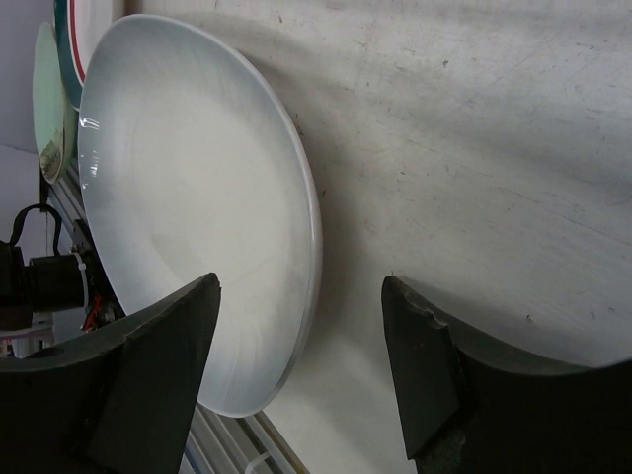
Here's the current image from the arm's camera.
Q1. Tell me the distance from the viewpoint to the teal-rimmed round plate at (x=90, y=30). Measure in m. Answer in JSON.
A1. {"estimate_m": 0.385}

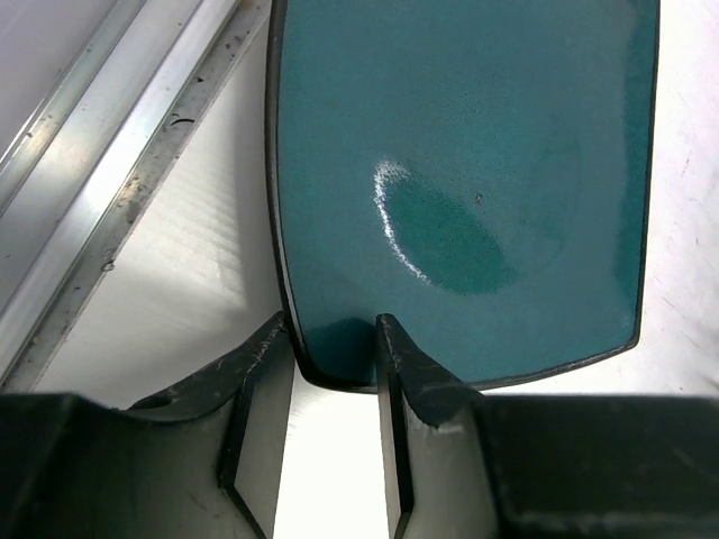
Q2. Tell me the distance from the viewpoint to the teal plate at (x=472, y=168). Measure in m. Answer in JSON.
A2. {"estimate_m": 0.168}

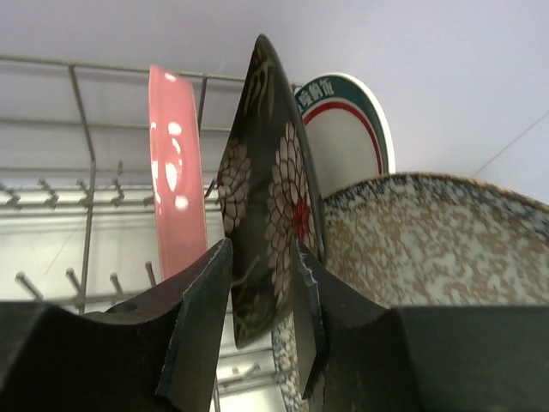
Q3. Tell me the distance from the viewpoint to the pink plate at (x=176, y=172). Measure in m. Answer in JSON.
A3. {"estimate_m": 0.172}

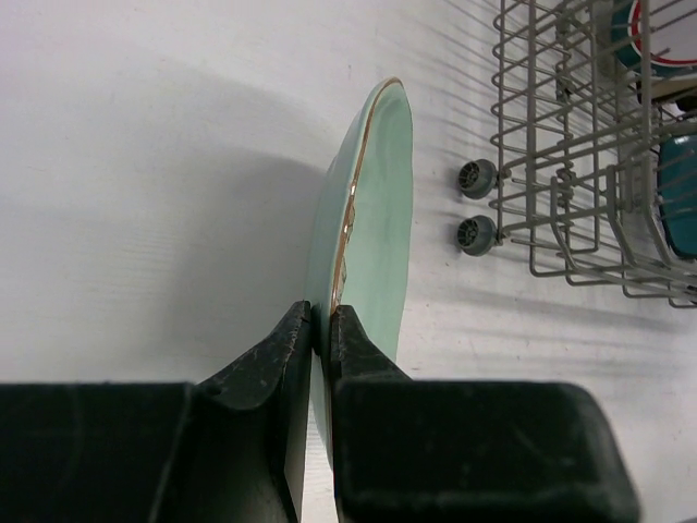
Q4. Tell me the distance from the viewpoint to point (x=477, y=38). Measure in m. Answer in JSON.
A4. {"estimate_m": 0.434}

